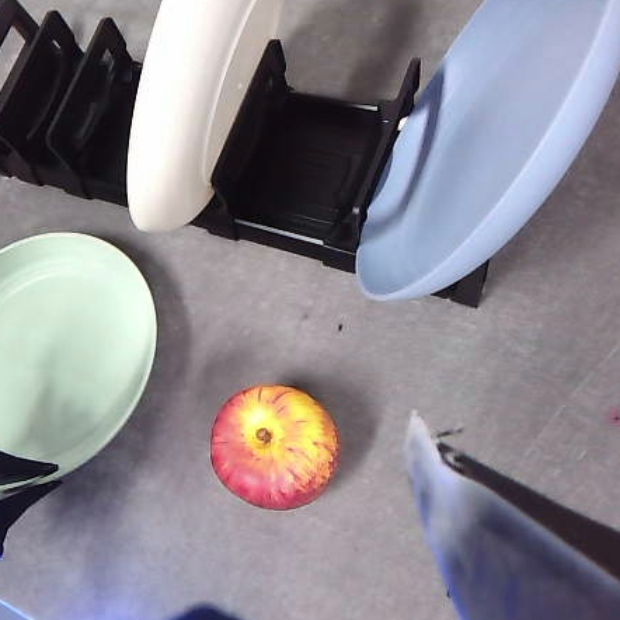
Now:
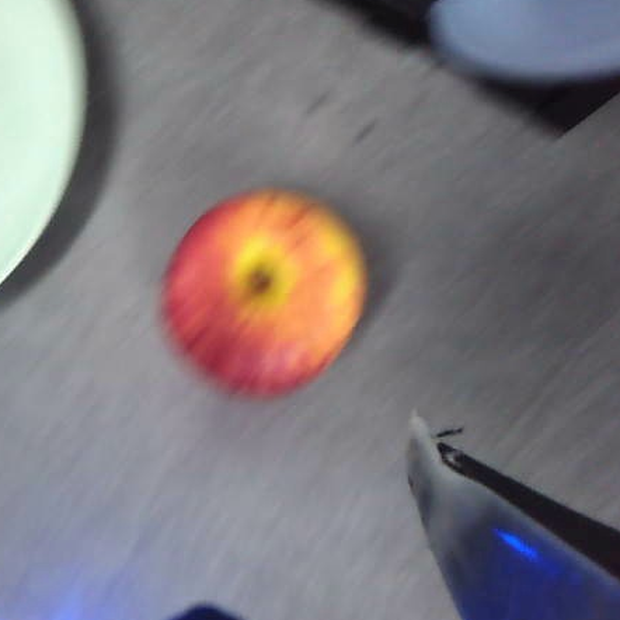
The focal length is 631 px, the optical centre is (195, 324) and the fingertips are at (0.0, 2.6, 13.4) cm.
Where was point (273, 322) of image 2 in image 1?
[274, 458]
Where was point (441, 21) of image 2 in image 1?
[359, 263]
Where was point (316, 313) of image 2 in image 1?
[299, 450]
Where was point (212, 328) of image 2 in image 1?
[238, 467]
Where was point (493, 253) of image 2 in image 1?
[445, 393]
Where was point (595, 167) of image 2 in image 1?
[505, 326]
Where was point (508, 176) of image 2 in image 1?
[444, 339]
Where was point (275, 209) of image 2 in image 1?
[265, 392]
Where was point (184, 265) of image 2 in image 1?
[218, 431]
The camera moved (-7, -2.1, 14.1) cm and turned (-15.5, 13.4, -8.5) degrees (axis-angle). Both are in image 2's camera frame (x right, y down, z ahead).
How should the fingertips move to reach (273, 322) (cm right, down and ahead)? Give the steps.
In image 1: (274, 458)
Lens distortion: small
Corrected for the turn = (274, 458) rotated by (15.5, -13.4, 8.5) degrees = (118, 284)
Parallax in x = 118 − 273 = -155 px
Pixels from centre = 118 − 195 = -77 px
Depth = (focal length × move right − pixels from centre × move ahead) / parallax = (631 × (-7) − (-77) × 14.1) / (-155) = (-4417 − (-1085.7)) / (-155) = -3331.3 / (-155) = 21.5 cm
Right of the camera = (x − centre x) × depth / focal length = (273 − 195) × 21.5 / 631 = 2.7 cm
Down from the camera = (y − centre y) × depth / focal length = (322 − 324) × 21.5 / 631 = -0.1 cm
From the fingertips = (right, down, depth) − fingertips = (2.7, -0.1, 21.5) − (0.0, 2.6, 13.4) = (2.7, -2.7, 8.1) cm
Would closing now pinch that exact spot? no
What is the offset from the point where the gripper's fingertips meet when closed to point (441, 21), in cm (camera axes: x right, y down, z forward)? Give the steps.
In image 1: (359, 263)
Lens distortion: small
Corrected for the turn = (359, 263) rotated by (15.5, -13.4, 8.5) degrees = (233, 102)
Parallax in x = 233 − 441 = -208 px
Pixels from centre = 233 − 195 = 38 px
Depth = (focal length × move right − pixels from centre × move ahead) / parallax = (631 × (-7) − 38 × 14.1) / (-208) = (-4417 − 535.8) / (-208) = -4952.8 / (-208) = 23.8 cm
Right of the camera = (x − centre x) × depth / focal length = (441 − 195) × 23.8 / 631 = 9.3 cm
Down from the camera = (y − centre y) × depth / focal length = (21 − 324) × 23.8 / 631 = -11.4 cm
From the fingertips = (right, down, depth) − fingertips = (9.3, -11.4, 23.8) − (0.0, 2.6, 13.4) = (9.3, -14.0, 10.4) cm
Would closing now pinch that exact spot? no
